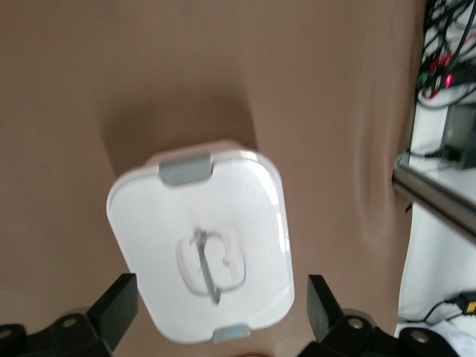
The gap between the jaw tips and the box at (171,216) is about 23.1 cm.
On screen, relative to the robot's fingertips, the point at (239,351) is lower.
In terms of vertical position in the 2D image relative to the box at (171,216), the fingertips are further down.
